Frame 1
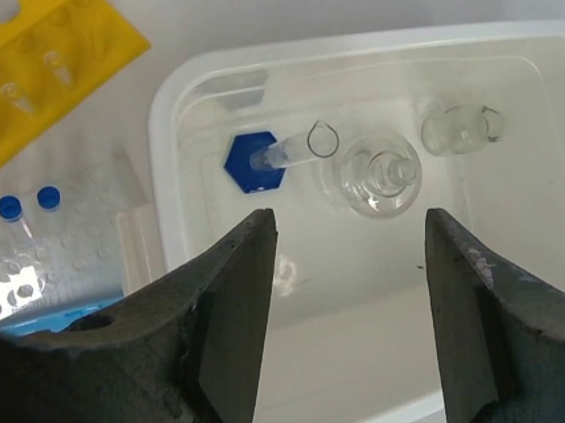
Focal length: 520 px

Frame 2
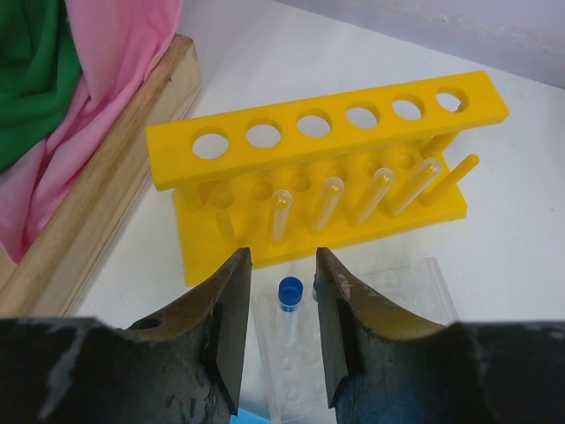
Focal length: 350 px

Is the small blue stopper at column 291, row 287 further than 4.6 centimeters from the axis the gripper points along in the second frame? no
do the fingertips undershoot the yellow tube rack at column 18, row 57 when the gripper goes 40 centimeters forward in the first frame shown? no
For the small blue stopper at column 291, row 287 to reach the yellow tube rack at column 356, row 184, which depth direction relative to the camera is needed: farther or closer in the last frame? farther
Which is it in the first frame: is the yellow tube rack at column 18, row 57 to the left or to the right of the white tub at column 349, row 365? left
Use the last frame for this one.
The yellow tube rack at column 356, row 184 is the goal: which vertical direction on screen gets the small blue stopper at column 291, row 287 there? up
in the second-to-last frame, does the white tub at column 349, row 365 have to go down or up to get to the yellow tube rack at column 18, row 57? up
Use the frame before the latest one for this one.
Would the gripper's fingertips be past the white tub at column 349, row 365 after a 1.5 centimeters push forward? no
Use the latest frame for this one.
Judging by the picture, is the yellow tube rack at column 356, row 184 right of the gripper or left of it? right
